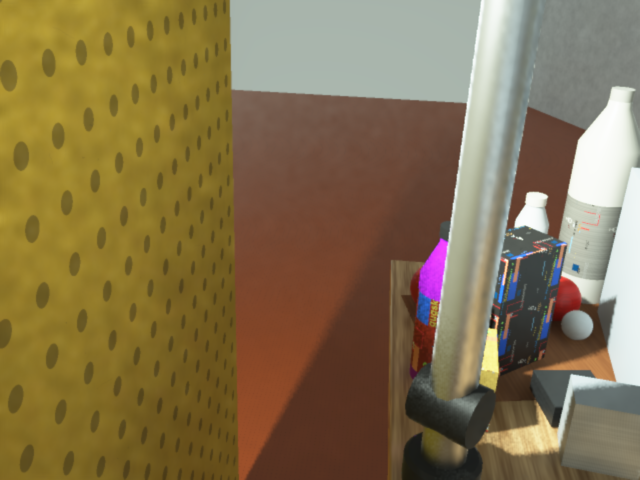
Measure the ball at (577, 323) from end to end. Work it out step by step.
Actual span ≈ 3.8 cm
Edges: (577, 310), (577, 339)
Span in pixels = 339 − 310 = 29 px
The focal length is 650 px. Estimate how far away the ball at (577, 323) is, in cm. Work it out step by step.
Depth = focal length × actual span ÷ span in pixels = 650 × 3.8 ÷ 29 = 85.2 cm
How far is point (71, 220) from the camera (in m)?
0.513
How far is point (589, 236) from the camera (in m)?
0.938
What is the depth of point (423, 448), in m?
0.616
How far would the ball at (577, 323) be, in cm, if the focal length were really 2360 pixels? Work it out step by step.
Depth = focal length × actual span ÷ span in pixels = 2360 × 3.8 ÷ 29 = 309.2 cm
